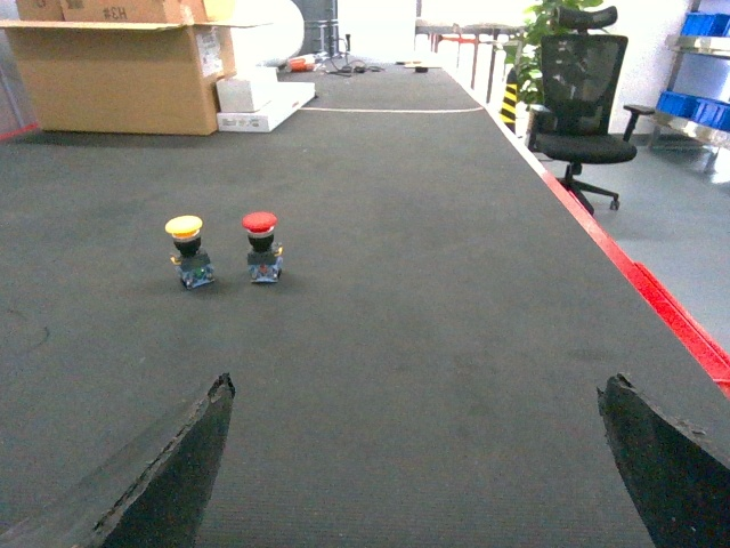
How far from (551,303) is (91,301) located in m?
0.523

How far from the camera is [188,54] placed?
1062 mm

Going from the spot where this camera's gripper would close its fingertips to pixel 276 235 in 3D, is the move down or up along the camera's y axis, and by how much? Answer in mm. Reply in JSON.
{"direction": "up", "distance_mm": 93}

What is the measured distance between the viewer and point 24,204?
30.38 inches

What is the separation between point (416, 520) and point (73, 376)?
329mm

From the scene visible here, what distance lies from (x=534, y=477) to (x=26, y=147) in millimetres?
1256

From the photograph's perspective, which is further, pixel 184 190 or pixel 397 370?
pixel 184 190

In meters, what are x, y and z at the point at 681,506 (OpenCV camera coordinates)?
(0.053, 0.038, 0.079)

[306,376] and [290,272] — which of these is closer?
[306,376]

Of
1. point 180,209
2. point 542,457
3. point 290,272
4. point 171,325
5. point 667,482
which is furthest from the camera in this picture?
point 180,209

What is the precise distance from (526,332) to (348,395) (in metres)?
0.203

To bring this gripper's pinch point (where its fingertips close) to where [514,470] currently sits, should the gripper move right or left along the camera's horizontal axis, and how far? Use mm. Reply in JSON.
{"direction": "right", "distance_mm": 95}

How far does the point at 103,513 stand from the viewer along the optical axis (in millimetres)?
63

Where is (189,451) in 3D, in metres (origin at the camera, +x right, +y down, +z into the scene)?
(-0.032, 0.029, 0.080)

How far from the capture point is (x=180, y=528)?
8.0 cm

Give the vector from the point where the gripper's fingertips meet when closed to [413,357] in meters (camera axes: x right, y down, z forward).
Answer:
(0.030, 0.048, 0.338)

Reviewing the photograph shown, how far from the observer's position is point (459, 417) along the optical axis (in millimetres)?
378

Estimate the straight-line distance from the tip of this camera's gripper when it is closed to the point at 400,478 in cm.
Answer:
25.8

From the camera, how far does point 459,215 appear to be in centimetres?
75.4

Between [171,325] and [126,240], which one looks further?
[126,240]

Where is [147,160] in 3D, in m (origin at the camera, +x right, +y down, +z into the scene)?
(-0.484, -0.266, 0.983)

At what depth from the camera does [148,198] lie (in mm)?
800

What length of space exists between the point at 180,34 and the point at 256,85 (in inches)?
7.94

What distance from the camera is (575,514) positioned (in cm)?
31.0

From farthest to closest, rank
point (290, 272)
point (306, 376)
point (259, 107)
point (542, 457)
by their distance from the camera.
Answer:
1. point (259, 107)
2. point (290, 272)
3. point (306, 376)
4. point (542, 457)

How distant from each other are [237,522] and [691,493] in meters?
0.296

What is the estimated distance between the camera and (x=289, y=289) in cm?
54.0
